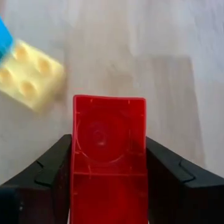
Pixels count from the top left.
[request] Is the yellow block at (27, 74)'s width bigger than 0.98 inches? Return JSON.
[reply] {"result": true}
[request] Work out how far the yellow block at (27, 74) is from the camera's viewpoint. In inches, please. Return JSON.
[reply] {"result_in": 4.5}
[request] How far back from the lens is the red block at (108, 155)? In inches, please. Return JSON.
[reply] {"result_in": 3.2}
